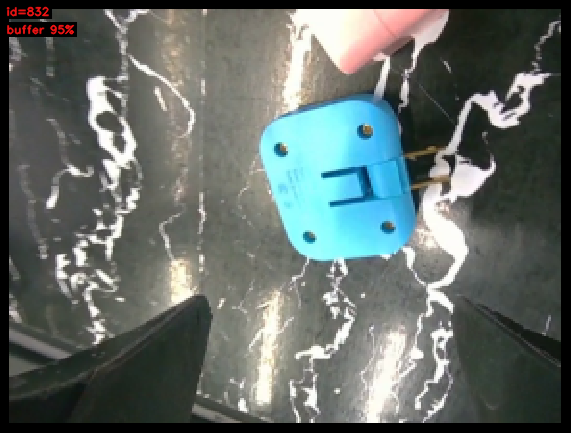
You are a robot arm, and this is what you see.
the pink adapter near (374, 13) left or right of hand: right
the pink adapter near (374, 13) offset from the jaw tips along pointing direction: 25 mm
